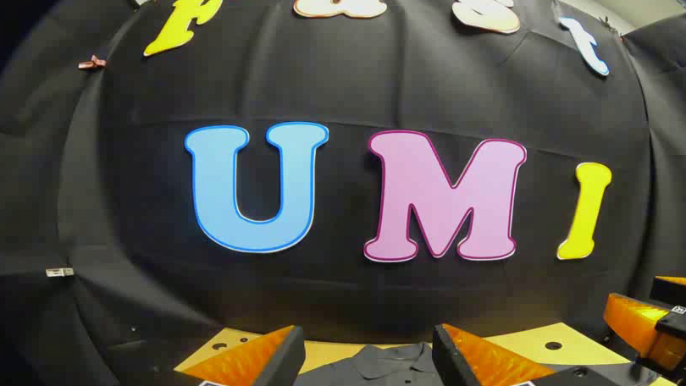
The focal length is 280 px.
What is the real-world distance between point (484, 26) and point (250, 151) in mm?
664

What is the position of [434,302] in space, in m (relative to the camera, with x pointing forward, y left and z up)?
(0.576, -0.216, -0.300)

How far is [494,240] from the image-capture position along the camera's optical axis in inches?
20.59

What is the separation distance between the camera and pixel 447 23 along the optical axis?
506 mm

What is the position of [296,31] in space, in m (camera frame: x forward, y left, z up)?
(0.539, 0.121, 0.440)

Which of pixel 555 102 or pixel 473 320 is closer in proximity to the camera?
pixel 555 102

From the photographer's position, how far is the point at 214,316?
2.173ft

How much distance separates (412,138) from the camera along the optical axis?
0.523 meters

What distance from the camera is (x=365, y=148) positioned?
1.772 feet

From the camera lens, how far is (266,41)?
544 mm

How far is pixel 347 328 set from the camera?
625 mm

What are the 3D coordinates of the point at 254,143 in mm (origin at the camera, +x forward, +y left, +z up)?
(555, 191, 122)

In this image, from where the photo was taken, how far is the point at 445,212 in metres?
0.528

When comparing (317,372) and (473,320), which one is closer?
(317,372)

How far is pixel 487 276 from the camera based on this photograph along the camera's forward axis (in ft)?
1.794

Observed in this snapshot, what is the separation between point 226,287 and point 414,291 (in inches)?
18.56

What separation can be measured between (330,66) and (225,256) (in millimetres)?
546

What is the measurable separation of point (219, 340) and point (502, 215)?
0.829 meters

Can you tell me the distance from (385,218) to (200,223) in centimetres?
42.4

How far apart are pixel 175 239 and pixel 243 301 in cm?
25.5
